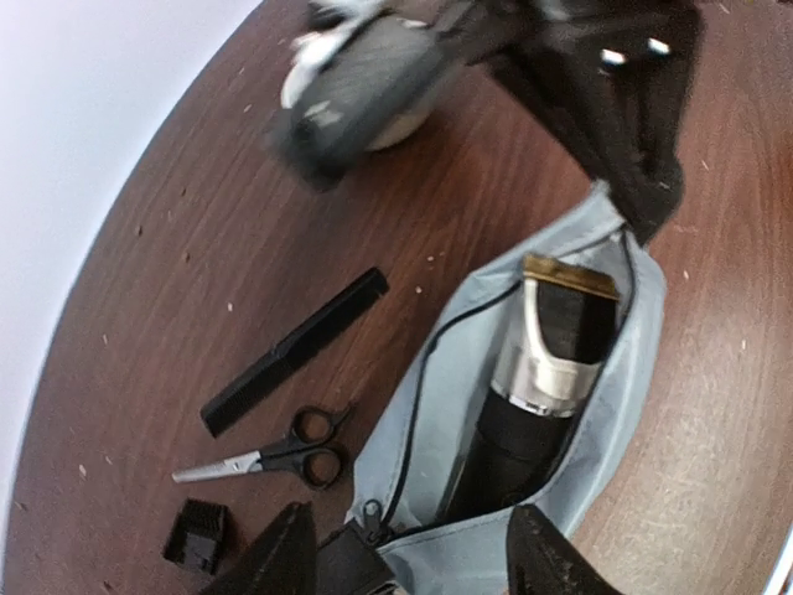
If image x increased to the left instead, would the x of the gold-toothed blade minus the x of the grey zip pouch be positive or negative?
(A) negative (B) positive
A
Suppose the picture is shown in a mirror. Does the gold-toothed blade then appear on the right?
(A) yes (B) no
B
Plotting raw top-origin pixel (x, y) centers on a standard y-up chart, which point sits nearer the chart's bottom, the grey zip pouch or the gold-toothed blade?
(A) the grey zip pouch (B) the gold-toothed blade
B
